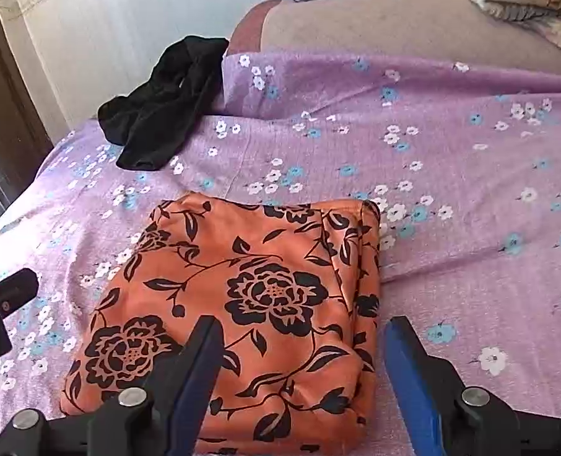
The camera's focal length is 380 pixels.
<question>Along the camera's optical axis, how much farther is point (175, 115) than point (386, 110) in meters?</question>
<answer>0.11 m.</answer>
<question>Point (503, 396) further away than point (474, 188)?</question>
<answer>Nope.</answer>
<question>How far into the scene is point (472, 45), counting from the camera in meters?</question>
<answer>0.52 m.</answer>
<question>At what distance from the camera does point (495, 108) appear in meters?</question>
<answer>0.51 m.</answer>
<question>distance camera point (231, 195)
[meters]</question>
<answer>0.52 m.</answer>
